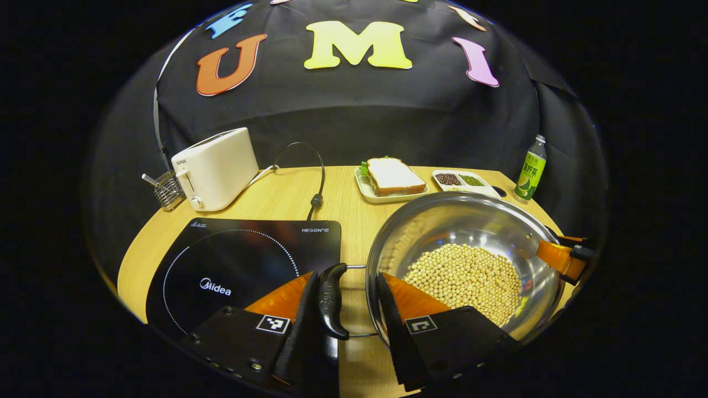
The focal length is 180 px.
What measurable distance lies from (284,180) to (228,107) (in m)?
0.397

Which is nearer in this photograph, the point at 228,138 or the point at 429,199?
the point at 429,199

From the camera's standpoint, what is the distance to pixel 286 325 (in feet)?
0.200

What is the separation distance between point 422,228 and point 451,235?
0.181ft

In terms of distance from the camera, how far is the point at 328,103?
0.452 meters

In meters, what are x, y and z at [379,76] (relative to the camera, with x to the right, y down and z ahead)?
(0.082, -0.440, 0.410)

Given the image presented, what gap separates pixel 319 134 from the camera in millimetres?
504

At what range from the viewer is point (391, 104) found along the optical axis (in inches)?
18.01

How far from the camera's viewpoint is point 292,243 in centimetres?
18.7

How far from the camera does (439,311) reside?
72mm

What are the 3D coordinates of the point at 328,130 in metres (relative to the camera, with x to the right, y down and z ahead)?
(-0.076, -0.248, 0.498)

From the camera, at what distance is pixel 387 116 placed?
1.578ft

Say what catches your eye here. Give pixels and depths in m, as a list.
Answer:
- cooktop [243, 260]: 0.159 m

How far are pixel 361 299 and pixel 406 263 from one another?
70 mm

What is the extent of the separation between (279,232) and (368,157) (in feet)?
1.417

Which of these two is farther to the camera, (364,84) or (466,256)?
(364,84)

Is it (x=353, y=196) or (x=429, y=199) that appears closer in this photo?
(x=429, y=199)

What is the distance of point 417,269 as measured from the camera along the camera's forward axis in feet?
0.607
